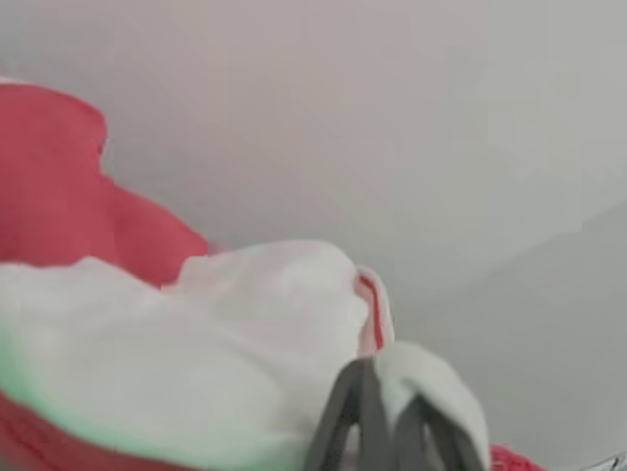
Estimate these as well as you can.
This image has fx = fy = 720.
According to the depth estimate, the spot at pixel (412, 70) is 0.533 metres from the camera.
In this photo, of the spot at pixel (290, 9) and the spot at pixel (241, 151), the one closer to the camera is the spot at pixel (290, 9).
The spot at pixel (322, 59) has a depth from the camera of 0.515 metres.
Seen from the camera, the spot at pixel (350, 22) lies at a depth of 0.497 metres.
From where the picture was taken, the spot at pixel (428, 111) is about 0.563 metres away.
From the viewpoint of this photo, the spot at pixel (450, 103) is 0.561 metres away.
